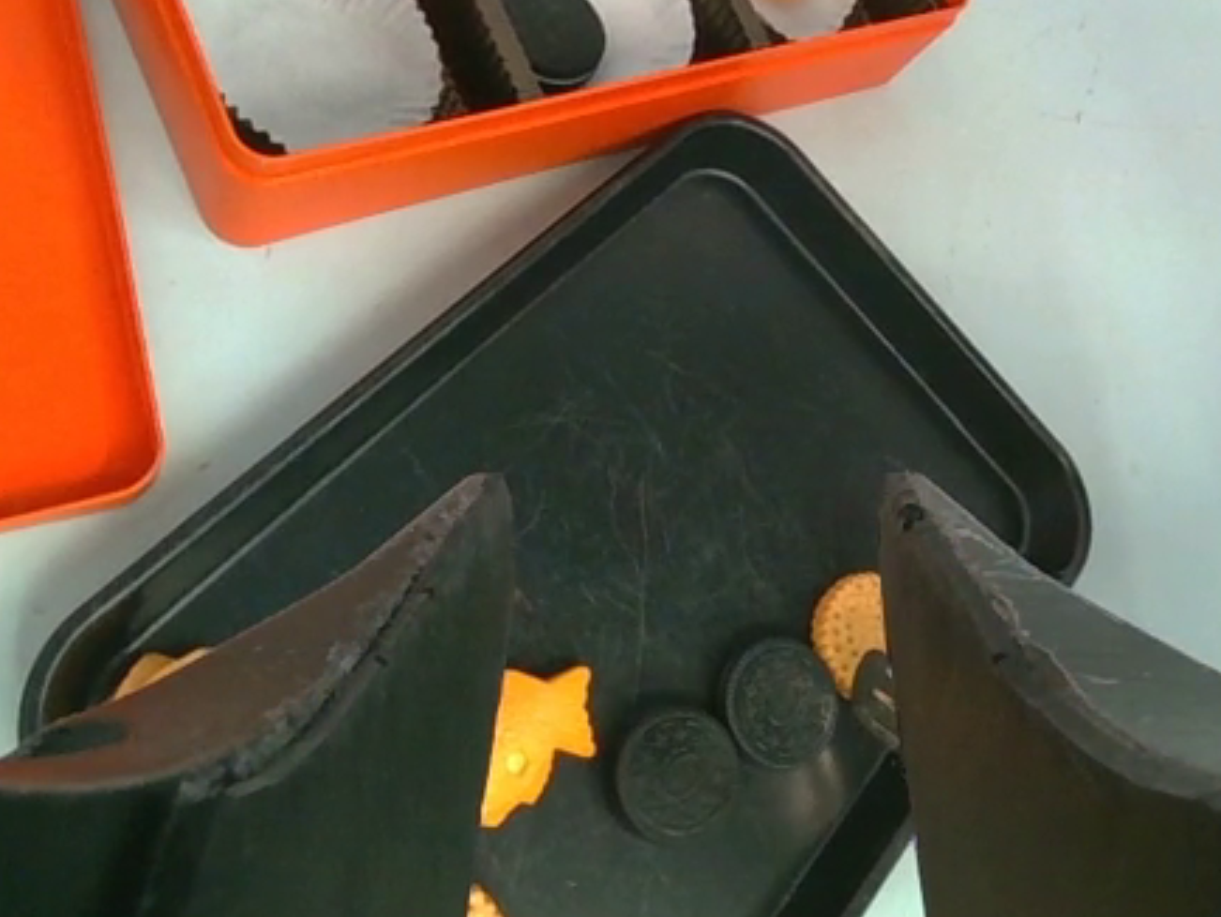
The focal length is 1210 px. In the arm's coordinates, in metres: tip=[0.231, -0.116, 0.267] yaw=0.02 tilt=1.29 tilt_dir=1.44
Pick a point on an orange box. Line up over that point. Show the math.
Orange box: pixel (513, 133)
Going straight down, the gripper lands at: (325, 693)
Error right in the picture ≈ 0.035 m
Error up in the picture ≈ 0.179 m
Picture right, in the arm's axes = (cos(yaw), sin(yaw)) = (cos(0.02), sin(0.02)) = (1.000, 0.020)
Picture up, in the arm's axes = (-sin(yaw), cos(yaw)) = (-0.020, 1.000)
Move = error right × picture right + error up × picture up = 0.035 × (1.000, 0.020) + 0.179 × (-0.020, 1.000) = (0.031, 0.180) m
New position = tip + move = (0.231, -0.116) + (0.031, 0.180) = (0.262, 0.064) m
Length of the move = √(0.031² + 0.180²) = 0.183 m
Lined up to begin with (within 0.02 m)? 0.183 ≥ 0.02, so no
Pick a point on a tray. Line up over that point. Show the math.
Tray: pixel (704, 364)
Going straight down, the gripper lands at: (325, 693)
Error right in the picture ≈ 0.129 m
Error up in the picture ≈ 0.127 m
Picture right, in the arm's axes = (cos(yaw), sin(yaw)) = (cos(0.02), sin(0.02)) = (1.000, 0.020)
Picture up, in the arm's axes = (-sin(yaw), cos(yaw)) = (-0.020, 1.000)
Move = error right × picture right + error up × picture up = 0.129 × (1.000, 0.020) + 0.127 × (-0.020, 1.000) = (0.126, 0.130) m
New position = tip + move = (0.231, -0.116) + (0.126, 0.130) = (0.357, 0.014) m
Length of the move = √(0.126² + 0.130²) = 0.181 m
Lined up to begin with (within 0.02 m)? 0.181 ≥ 0.02, so no
